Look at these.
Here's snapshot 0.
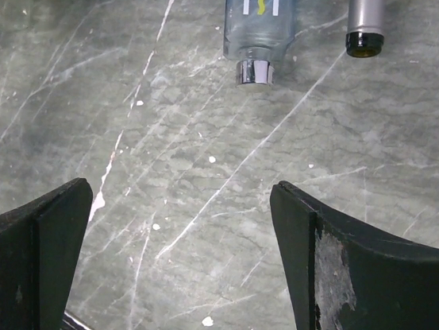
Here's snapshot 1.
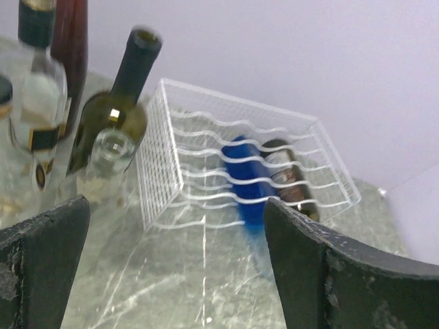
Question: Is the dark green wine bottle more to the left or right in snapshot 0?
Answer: right

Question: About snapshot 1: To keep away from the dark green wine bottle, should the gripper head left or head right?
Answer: right

